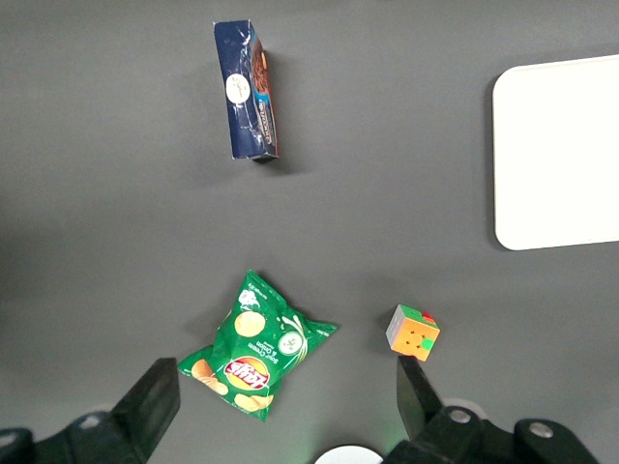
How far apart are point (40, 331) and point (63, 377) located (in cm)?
7.8

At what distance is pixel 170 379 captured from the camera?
141 mm

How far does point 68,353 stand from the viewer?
0.539 metres

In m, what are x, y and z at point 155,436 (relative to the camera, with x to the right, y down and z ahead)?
(-0.053, 0.068, 0.127)

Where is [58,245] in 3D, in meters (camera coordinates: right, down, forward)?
(-0.335, 0.011, 0.492)

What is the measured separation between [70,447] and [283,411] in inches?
21.05

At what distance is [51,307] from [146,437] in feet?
1.662

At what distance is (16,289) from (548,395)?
0.790m

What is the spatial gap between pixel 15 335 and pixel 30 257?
0.127 metres

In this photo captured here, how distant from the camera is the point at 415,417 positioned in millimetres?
119

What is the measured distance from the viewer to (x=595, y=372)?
0.564 meters

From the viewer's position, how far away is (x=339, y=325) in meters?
0.539

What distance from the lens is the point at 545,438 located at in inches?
3.59

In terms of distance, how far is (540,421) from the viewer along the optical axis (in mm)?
98

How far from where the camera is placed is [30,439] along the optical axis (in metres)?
0.102

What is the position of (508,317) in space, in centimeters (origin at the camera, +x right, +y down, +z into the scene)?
(28.2, 11.6, 53.7)

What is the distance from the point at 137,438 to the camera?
115 millimetres

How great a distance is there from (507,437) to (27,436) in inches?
5.03
